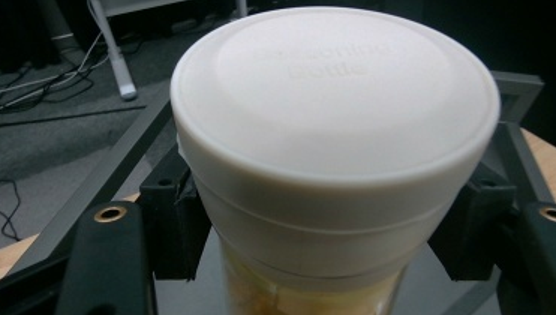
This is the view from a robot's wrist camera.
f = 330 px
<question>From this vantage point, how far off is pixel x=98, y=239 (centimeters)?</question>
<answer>6.4 centimeters</answer>
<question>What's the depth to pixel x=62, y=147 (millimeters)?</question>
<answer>1515 millimeters</answer>
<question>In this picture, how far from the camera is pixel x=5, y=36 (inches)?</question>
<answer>76.4 inches</answer>
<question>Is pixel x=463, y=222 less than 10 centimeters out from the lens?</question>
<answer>Yes</answer>
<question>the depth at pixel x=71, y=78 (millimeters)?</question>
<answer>1931 millimeters</answer>
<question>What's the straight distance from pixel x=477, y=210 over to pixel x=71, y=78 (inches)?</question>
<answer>90.6 inches</answer>
